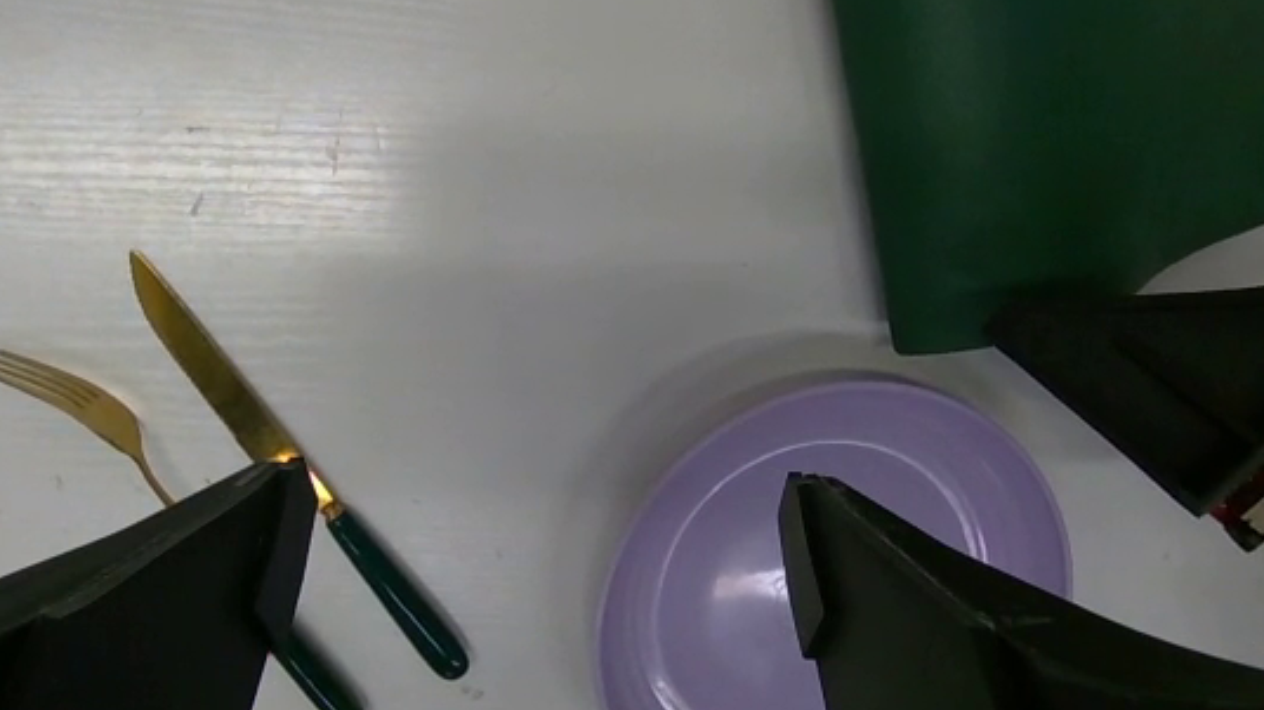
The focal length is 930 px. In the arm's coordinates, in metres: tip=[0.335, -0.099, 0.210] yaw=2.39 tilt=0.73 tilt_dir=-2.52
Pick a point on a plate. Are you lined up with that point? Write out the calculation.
Plate: pixel (711, 697)
Going straight down, the gripper lands at: (470, 343)
Offset right in the image ≈ 0.097 m
Offset up in the image ≈ -0.149 m
Image right, in the arm's axes = (cos(yaw), sin(yaw)) = (cos(2.39), sin(2.39)) = (-0.731, 0.683)
Image up, in the arm's axes = (-sin(yaw), cos(yaw)) = (-0.683, -0.731)
Move = offset right * image right + offset up * image up = 0.097 * (-0.731, 0.683) + (-0.149) * (-0.683, -0.731) = (0.031, 0.175) m
Target = tip + move = (0.335, -0.099) + (0.031, 0.175) = (0.366, 0.076) m
Distance to move = sqrt(0.031^2 + 0.175^2) = 0.178 m
Lined up (within 0.02 m)? 0.178 >= 0.02, so no
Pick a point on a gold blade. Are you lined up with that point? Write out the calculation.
Gold blade: pixel (187, 340)
Going straight down, the gripper lands at: (470, 343)
Offset right in the image ≈ -0.099 m
Offset up in the image ≈ 0.002 m
Image right, in the arm's axes = (cos(yaw), sin(yaw)) = (cos(2.39), sin(2.39)) = (-0.731, 0.683)
Image up, in the arm's axes = (-sin(yaw), cos(yaw)) = (-0.683, -0.731)
Move = offset right * image right + offset up * image up = -0.099 * (-0.731, 0.683) + 0.002 * (-0.683, -0.731) = (0.071, -0.069) m
Target = tip + move = (0.335, -0.099) + (0.071, -0.069) = (0.406, -0.168) m
Distance to move = sqrt(0.071^2 + (-0.069)^2) = 0.099 m
Lined up (within 0.02 m)? 0.099 >= 0.02, so no
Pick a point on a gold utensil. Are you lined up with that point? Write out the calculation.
Gold utensil: pixel (55, 388)
Going straight down, the gripper lands at: (470, 343)
Offset right in the image ≈ -0.143 m
Offset up in the image ≈ -0.014 m
Image right, in the arm's axes = (cos(yaw), sin(yaw)) = (cos(2.39), sin(2.39)) = (-0.731, 0.683)
Image up, in the arm's axes = (-sin(yaw), cos(yaw)) = (-0.683, -0.731)
Move = offset right * image right + offset up * image up = -0.143 * (-0.731, 0.683) + (-0.014) * (-0.683, -0.731) = (0.114, -0.087) m
Target = tip + move = (0.335, -0.099) + (0.114, -0.087) = (0.449, -0.186) m
Distance to move = sqrt(0.114^2 + (-0.087)^2) = 0.143 m
Lined up (within 0.02 m)? 0.143 >= 0.02, so no
